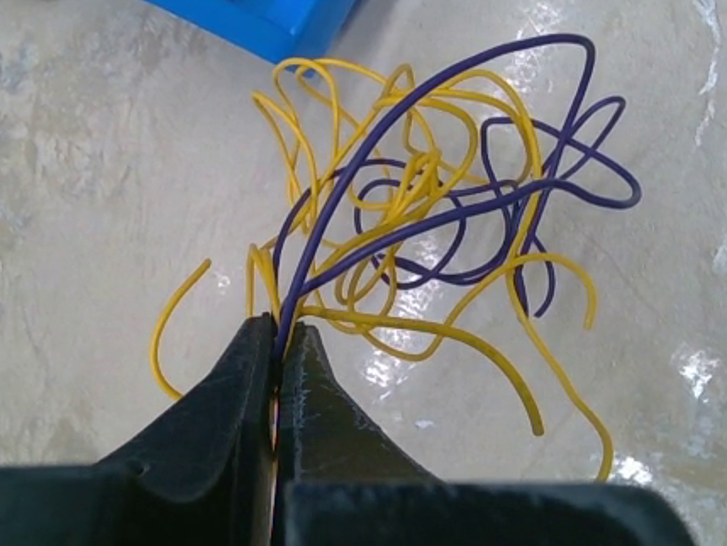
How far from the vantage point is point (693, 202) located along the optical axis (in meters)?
0.242

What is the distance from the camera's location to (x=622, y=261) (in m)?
0.252

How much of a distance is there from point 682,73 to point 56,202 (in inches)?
11.67

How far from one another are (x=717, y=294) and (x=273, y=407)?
0.200 metres

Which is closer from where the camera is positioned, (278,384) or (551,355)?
(278,384)

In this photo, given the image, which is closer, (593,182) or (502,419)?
(593,182)

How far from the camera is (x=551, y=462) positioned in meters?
0.270

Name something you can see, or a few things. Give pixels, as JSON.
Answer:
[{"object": "purple strand", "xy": [331, 202]}]

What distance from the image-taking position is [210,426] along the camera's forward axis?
87mm

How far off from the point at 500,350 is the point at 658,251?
6.9cm

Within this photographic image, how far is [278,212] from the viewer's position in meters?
0.297

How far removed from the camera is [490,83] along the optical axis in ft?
0.851

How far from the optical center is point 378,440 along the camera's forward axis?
0.085 meters

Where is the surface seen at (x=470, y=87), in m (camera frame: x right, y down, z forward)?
(0.042, -0.074, 0.262)

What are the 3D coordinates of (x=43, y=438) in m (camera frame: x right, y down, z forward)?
(-0.177, 0.091, 0.359)

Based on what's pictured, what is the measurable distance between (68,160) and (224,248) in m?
0.104

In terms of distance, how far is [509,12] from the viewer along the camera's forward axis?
0.254 metres
